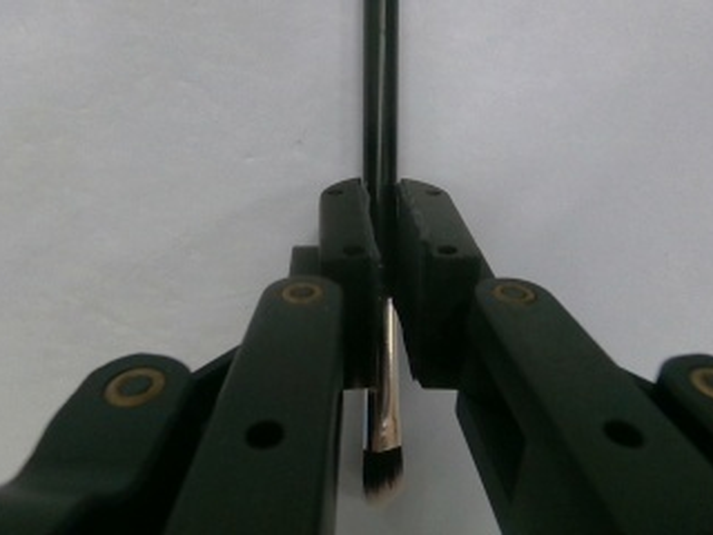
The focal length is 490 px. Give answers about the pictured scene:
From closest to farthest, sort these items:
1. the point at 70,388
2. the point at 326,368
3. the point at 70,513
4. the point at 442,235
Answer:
the point at 70,513 < the point at 326,368 < the point at 442,235 < the point at 70,388

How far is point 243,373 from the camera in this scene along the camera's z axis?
62mm

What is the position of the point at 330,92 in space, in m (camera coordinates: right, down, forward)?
(-0.006, -0.039, 0.107)

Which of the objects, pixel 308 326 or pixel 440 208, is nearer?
pixel 308 326

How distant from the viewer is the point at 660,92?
0.374ft

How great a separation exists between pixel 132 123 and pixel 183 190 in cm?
1.8

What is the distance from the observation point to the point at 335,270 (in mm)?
83

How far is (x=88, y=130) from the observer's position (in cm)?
10.4

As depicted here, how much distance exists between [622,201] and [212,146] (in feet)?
0.314

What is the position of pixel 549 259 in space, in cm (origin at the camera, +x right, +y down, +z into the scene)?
(4.5, -0.2, 11.4)

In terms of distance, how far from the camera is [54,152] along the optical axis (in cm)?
10.3

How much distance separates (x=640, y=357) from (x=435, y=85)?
0.266 ft

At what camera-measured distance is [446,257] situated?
0.264 ft

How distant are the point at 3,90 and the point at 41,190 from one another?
22 millimetres

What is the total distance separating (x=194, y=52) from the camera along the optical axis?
0.343 ft

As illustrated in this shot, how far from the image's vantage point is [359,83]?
0.354 ft

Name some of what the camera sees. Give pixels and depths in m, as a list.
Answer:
- thin make-up brush (379, 101): 0.105 m

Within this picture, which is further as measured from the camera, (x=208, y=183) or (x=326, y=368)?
(x=208, y=183)
